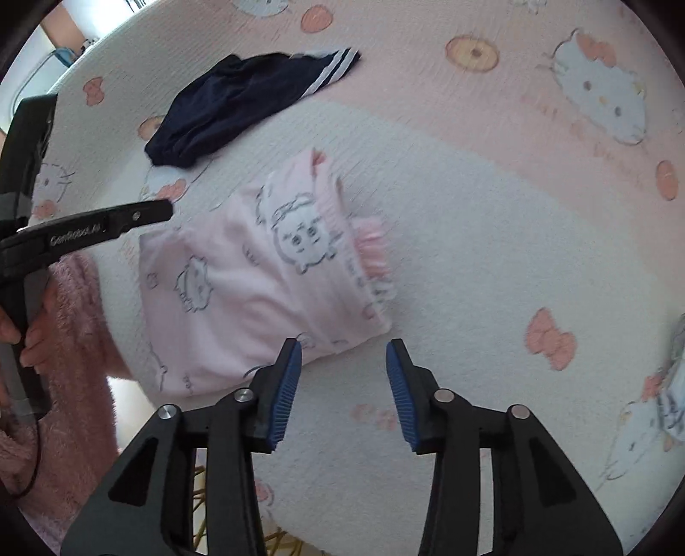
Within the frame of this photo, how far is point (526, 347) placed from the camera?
134 millimetres

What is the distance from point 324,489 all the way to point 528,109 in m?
0.39

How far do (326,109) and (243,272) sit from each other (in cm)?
19.8

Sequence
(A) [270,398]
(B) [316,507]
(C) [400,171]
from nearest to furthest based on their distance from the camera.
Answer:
(A) [270,398], (B) [316,507], (C) [400,171]

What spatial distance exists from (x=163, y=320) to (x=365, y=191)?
181 millimetres

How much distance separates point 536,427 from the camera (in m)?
0.05

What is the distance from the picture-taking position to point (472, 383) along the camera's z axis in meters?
0.14

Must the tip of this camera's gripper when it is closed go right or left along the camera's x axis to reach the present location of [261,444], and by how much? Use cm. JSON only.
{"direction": "left", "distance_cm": 2.2}

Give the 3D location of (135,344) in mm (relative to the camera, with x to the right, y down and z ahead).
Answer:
(-187, 54, 180)

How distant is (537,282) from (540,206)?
7.0cm

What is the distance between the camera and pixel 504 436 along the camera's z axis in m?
0.06

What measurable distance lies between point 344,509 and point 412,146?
10.96 inches

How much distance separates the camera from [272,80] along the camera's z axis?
9.32 inches

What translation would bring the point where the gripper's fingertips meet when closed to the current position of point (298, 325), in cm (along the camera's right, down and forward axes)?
(-2.4, -1.5, 1.0)

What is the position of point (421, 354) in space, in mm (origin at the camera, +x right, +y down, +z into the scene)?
(48, 41, 146)

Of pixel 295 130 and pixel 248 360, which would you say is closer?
pixel 248 360

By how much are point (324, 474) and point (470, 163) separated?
254 mm

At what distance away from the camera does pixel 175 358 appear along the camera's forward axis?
6.29 inches

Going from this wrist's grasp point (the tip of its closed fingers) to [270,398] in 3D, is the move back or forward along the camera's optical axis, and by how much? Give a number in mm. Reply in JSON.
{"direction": "back", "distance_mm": 57}

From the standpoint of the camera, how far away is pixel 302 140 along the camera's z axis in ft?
0.71

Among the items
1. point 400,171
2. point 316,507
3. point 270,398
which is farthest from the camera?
point 400,171

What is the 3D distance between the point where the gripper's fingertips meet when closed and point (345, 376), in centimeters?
2.6

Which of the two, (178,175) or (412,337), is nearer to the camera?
(412,337)

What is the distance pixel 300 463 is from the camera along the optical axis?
0.13 m

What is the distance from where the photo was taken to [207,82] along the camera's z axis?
9.73 inches

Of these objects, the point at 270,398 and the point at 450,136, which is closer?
the point at 270,398

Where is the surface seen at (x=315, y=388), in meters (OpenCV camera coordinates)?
(-0.015, 0.062, 0.148)
